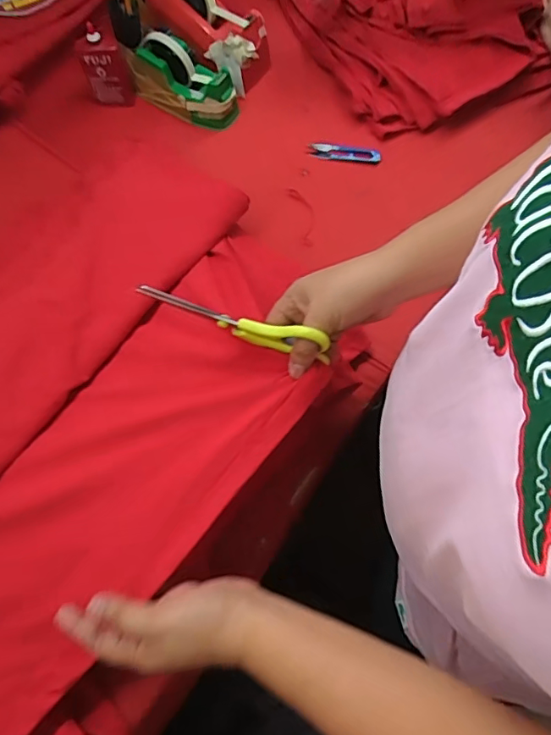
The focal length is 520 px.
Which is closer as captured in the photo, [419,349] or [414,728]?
[414,728]

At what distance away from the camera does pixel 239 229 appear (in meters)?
0.649

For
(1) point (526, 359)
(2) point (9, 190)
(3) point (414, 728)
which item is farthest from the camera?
(2) point (9, 190)

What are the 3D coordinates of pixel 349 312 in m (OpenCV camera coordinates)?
(0.064, -0.048, 0.447)

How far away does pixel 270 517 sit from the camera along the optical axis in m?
0.566

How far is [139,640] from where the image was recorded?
405mm

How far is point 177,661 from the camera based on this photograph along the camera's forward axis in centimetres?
39.1

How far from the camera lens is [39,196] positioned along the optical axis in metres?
0.679

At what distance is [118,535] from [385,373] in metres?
0.343

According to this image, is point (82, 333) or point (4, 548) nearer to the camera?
point (4, 548)

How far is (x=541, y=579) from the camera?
21.6cm

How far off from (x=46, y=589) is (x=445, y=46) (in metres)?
0.854

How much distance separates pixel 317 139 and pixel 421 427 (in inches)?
20.71

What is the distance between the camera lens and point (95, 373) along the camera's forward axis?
1.751ft

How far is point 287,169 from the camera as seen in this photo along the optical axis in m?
0.716

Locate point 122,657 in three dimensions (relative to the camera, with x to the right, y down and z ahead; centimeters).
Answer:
(-12.0, 22.5, 41.7)

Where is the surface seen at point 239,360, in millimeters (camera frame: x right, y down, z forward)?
(-36, -8, 510)

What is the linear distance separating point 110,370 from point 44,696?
0.953 ft

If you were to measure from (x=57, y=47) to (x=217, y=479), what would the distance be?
65.1cm

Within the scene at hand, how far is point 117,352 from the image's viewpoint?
1.792ft

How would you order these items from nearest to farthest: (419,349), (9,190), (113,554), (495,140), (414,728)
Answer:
(414,728) < (419,349) < (113,554) < (9,190) < (495,140)

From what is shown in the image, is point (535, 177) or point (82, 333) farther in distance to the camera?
point (82, 333)

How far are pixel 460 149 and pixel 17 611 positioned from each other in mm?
797
